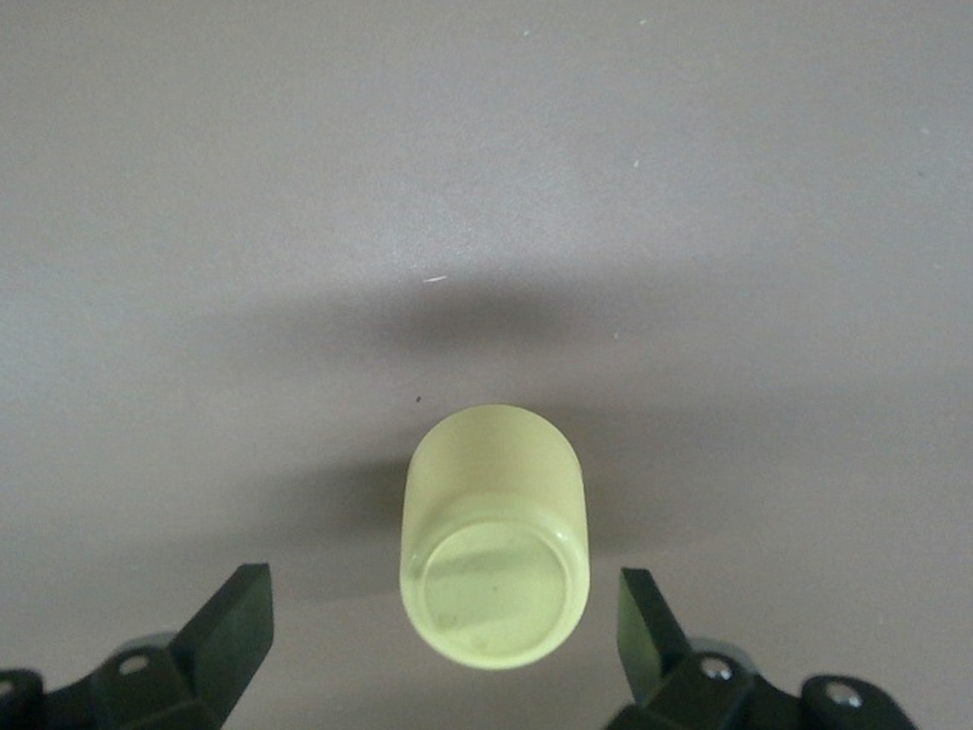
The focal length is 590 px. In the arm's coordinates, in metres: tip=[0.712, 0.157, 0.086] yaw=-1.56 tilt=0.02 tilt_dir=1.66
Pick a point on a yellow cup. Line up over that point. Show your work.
Yellow cup: pixel (493, 537)
Going straight down, the gripper lands at: (452, 575)
Error right in the picture ≈ 0.012 m
Error up in the picture ≈ 0.011 m
Picture right, in the arm's axes = (cos(yaw), sin(yaw)) = (cos(-1.56), sin(-1.56)) = (0.011, -1.000)
Picture up, in the arm's axes = (-sin(yaw), cos(yaw)) = (1.000, 0.011)
Move = error right · picture right + error up · picture up = 0.012 · (0.011, -1.000) + 0.011 · (1.000, 0.011) = (0.011, -0.012) m
Goal = tip + move = (0.712, 0.157) + (0.011, -0.012) = (0.723, 0.145) m
Length of the move = √(0.011² + (-0.012)²) = 0.016 m
Lined up before moving (within 0.02 m)? 0.016 < 0.02, so yes
